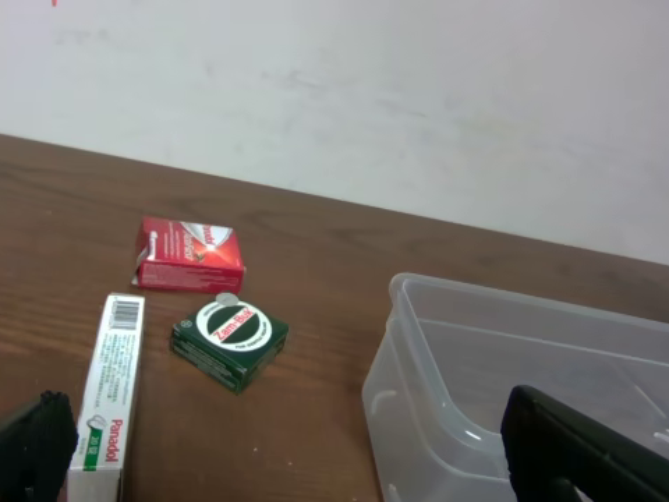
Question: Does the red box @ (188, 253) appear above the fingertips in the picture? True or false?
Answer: True.

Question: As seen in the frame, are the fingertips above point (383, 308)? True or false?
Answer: False.

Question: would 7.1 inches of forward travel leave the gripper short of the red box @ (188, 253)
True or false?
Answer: True.

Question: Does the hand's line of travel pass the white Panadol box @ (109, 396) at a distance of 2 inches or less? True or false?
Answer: False.

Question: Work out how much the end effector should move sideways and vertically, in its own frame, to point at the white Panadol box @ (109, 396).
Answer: 3.3 inches left; 3.6 inches down.

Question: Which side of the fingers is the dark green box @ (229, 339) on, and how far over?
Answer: 1.3 inches left.

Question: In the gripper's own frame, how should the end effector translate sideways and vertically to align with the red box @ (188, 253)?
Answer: 3.0 inches left; 3.8 inches down.

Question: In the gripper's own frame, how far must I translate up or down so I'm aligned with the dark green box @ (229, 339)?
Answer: 4.8 inches down.

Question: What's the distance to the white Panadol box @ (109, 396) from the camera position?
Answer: 8.9 inches.

